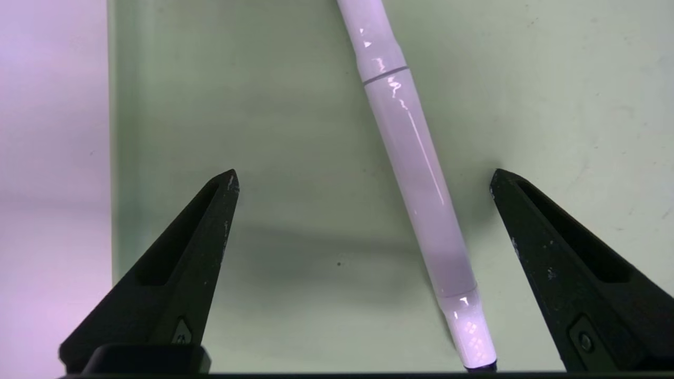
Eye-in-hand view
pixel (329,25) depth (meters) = 0.111
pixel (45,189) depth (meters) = 0.131
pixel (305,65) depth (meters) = 0.114
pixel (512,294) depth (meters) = 0.131
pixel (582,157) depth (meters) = 0.115
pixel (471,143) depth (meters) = 0.119
